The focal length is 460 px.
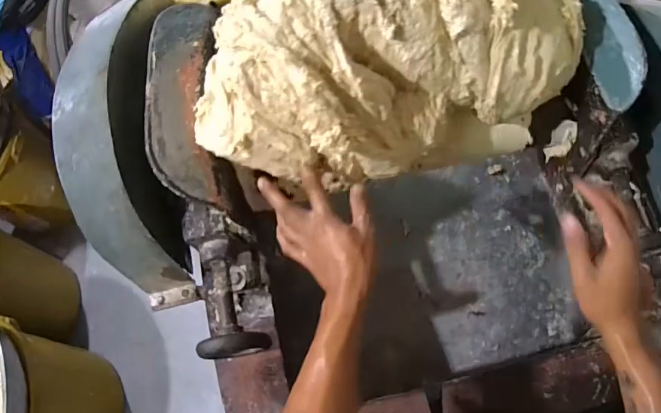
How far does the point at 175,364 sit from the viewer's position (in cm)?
149.2

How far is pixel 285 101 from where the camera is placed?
470 millimetres

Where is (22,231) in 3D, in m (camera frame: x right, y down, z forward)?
(-1.415, 0.056, 1.771)

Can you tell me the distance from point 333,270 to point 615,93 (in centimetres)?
41.6

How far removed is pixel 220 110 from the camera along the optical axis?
52.3 centimetres

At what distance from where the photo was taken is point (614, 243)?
366 millimetres

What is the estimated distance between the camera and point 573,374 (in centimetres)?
60.0

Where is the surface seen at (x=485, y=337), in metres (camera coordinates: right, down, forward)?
(0.348, 0.294, 0.973)

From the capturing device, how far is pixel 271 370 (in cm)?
67.4

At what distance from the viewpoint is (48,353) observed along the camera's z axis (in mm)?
1179

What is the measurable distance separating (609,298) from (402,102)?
1.024 feet

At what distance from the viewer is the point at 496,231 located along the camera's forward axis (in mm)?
1027

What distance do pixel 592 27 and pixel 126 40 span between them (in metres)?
0.683

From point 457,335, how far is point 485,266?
172mm

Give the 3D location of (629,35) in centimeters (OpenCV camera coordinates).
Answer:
(37.5, -24.0, 48.3)

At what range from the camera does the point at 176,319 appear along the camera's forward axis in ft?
4.998
